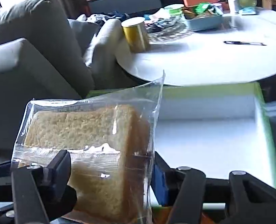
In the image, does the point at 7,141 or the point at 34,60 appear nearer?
the point at 34,60

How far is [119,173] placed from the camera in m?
0.132

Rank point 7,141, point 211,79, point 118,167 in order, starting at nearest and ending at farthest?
1. point 118,167
2. point 211,79
3. point 7,141

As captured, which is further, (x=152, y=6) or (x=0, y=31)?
(x=152, y=6)

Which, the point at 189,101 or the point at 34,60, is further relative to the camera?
the point at 34,60

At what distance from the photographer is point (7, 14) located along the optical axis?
1.596 feet

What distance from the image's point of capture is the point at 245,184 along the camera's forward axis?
0.084 metres

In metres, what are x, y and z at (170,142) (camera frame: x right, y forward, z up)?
(0.050, 0.380, -0.046)

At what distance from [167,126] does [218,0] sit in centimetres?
93.1

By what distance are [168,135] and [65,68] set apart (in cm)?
34.9

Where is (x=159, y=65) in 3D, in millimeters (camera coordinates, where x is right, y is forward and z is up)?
(70, 803, 150)

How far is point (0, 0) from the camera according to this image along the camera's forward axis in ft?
5.288

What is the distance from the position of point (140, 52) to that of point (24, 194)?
87.0 centimetres

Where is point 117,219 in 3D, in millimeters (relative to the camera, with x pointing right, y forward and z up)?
(-10, 126, -57)

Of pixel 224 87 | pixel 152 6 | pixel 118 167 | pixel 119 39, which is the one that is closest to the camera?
pixel 118 167

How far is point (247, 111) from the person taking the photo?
371 mm

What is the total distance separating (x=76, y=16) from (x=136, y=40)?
5.299 ft

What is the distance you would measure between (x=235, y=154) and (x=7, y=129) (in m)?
0.648

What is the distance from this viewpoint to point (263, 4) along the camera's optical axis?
1900 mm

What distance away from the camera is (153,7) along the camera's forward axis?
7.067 feet

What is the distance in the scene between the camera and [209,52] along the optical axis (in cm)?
79.1

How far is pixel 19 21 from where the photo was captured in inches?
19.10

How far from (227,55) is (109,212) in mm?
728
